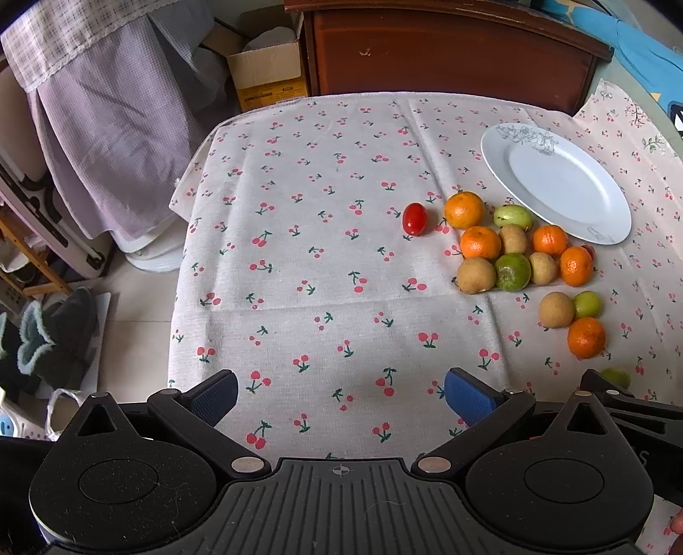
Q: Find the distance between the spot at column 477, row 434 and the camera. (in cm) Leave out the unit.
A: 7.0
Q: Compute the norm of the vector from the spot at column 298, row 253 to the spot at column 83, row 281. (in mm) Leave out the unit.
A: 784
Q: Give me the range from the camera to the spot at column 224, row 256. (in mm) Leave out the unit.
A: 251
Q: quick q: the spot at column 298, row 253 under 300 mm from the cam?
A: yep
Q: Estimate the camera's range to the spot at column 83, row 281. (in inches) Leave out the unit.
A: 25.9
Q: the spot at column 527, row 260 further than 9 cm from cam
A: yep
